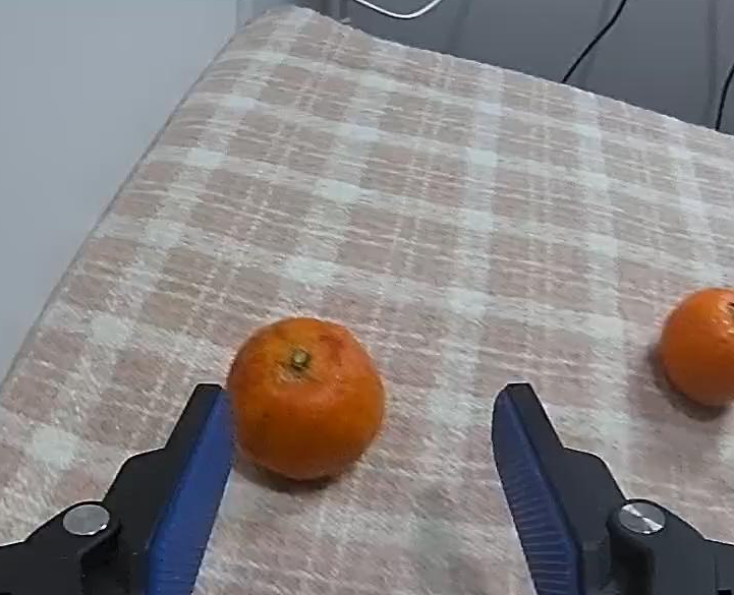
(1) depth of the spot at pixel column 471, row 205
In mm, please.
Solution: 225 mm.
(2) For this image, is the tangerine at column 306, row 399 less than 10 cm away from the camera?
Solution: No.
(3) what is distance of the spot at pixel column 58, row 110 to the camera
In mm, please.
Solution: 154 mm.
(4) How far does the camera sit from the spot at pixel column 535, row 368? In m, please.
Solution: 0.183 m.
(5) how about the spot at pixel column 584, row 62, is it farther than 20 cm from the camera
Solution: Yes.
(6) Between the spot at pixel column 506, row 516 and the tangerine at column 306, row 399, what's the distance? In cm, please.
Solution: 6.1 cm.
